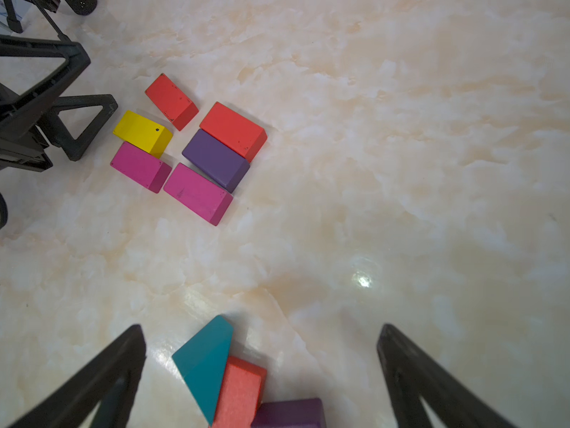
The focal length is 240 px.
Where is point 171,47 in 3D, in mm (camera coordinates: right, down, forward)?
(-139, -190, 273)

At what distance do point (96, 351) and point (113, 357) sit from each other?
18.2cm

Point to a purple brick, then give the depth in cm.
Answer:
(215, 159), 20.7 cm

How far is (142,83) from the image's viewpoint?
26.6 cm

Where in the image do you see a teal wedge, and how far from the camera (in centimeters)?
[203,363], 15.3 centimeters

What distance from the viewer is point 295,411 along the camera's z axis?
0.152 meters

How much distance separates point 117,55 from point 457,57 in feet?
1.242

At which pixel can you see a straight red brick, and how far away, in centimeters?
(232, 129), 21.2 centimeters

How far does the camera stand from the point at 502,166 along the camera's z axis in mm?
185

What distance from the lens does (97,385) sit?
6.2cm

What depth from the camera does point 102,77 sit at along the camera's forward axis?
0.922 feet

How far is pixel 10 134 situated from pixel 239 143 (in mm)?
157

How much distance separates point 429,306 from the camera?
17.0 centimetres

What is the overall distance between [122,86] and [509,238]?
39.5 cm

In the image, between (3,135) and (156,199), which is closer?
(3,135)

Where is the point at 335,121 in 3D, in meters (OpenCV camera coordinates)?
(0.043, -0.076, 0.214)

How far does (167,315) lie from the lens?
0.195 metres

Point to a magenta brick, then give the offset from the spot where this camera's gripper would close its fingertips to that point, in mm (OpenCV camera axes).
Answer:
[196,193], offset (-68, -65, 105)

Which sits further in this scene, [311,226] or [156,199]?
[156,199]

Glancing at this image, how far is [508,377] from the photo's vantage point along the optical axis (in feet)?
0.514

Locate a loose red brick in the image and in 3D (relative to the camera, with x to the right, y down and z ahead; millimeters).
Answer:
[239,392], at (-31, 110, 160)

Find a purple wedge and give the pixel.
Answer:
(289, 411)
